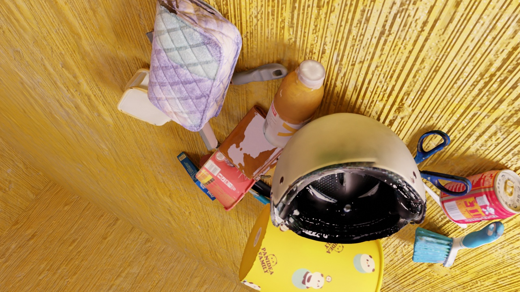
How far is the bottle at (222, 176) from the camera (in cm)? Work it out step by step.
Opposite edges: (205, 162), (241, 199)
Real size ≈ 13.8 cm
Size in the image = sqrt((241 - 205)^2 + (199 - 162)^2) = 52 px
Focal length ≈ 370 px
Distance = focal length * real size / size in the image = 370 * 13.8 / 52 = 98.2 cm
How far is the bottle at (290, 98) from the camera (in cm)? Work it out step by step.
Opposite edges: (317, 61), (274, 146)
Real size ≈ 14.8 cm
Size in the image = sqrt((317 - 274)^2 + (146 - 61)^2) = 95 px
Distance = focal length * real size / size in the image = 370 * 14.8 / 95 = 57.6 cm
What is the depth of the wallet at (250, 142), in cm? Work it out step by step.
Opposite edges: (265, 113), (226, 158)
Real size ≈ 11.4 cm
Size in the image = sqrt((265 - 226)^2 + (158 - 113)^2) = 60 px
Distance = focal length * real size / size in the image = 370 * 11.4 / 60 = 70.3 cm
